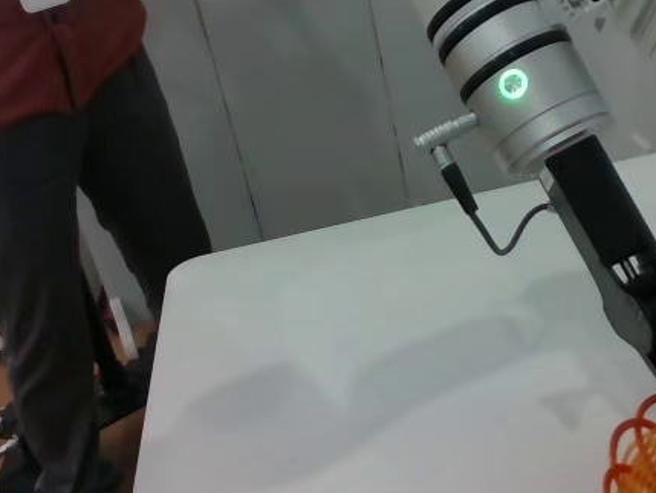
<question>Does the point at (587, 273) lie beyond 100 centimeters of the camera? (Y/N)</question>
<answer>N</answer>
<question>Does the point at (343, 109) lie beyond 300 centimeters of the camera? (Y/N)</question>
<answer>N</answer>
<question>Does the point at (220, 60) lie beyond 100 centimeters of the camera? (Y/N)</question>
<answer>Y</answer>
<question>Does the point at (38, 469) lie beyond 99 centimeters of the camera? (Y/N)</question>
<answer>Y</answer>
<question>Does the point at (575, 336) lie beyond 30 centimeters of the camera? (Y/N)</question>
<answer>Y</answer>
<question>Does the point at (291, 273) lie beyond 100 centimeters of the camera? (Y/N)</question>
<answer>N</answer>
